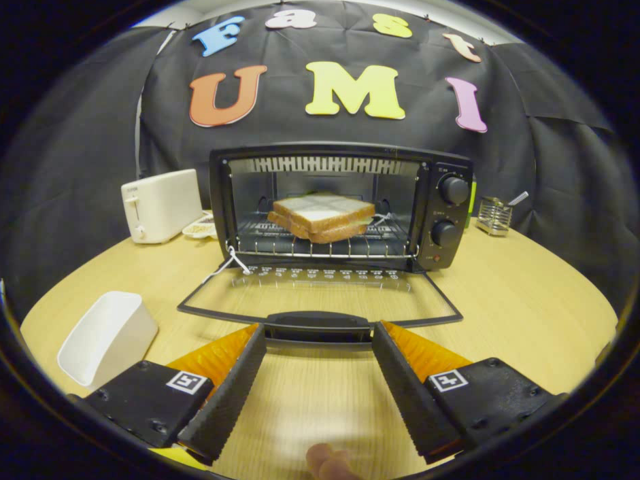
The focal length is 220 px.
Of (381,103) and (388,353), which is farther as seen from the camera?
(381,103)

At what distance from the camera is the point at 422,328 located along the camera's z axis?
188mm

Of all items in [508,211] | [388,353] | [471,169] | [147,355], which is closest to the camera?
[388,353]

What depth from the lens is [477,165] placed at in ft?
2.125

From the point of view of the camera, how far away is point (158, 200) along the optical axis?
14.58 inches

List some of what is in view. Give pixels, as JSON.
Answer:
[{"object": "toaster oven", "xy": [341, 204]}]

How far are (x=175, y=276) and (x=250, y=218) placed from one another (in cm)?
16.3

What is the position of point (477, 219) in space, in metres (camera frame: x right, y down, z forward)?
(0.449, -0.070, 0.518)

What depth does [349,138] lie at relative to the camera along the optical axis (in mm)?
632

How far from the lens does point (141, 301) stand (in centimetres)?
14.7

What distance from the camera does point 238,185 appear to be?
0.275 meters

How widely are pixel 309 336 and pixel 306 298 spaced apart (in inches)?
4.37

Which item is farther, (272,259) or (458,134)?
(458,134)

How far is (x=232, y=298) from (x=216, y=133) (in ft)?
2.186

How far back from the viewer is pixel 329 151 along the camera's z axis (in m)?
0.227

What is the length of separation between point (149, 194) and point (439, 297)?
0.542m

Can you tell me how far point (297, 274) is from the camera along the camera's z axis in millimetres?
311

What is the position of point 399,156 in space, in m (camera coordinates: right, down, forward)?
(0.090, -0.109, 0.225)
